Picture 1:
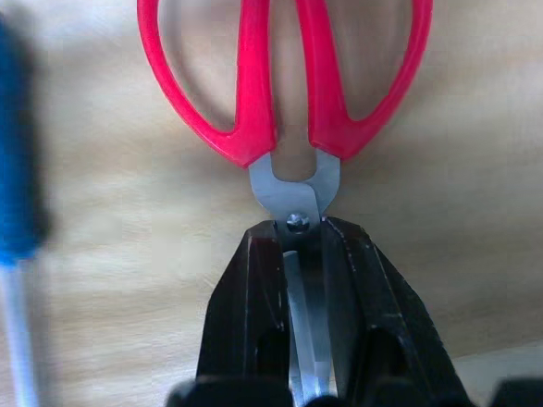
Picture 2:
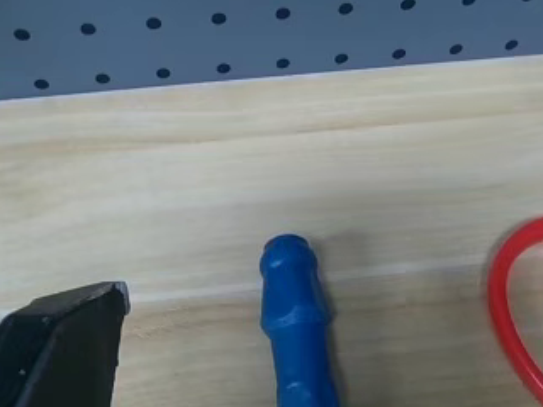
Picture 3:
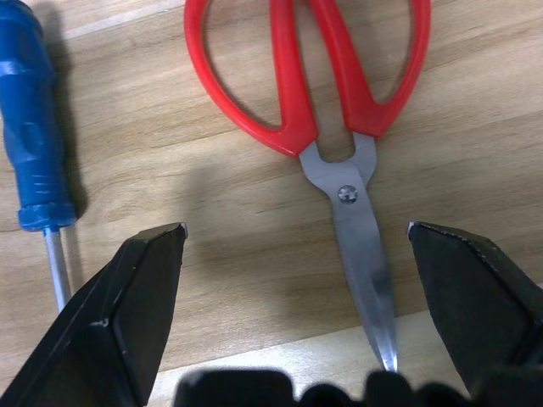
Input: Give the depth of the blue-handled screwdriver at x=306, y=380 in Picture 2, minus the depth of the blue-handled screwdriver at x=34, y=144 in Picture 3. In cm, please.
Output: 6.8 cm
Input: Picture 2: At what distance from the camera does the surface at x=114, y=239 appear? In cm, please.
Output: 23.7 cm
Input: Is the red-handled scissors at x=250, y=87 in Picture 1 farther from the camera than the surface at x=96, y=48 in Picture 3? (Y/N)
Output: N
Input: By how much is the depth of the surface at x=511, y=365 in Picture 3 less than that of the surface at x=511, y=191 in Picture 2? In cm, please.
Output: 17.7 cm
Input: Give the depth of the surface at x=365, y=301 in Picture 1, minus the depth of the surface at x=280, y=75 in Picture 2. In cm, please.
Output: -21.3 cm
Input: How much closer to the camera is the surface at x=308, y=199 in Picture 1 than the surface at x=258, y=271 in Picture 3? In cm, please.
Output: 2.2 cm
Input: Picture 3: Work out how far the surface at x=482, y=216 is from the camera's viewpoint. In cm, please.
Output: 11.5 cm
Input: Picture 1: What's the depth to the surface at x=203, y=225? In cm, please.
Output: 12.1 cm
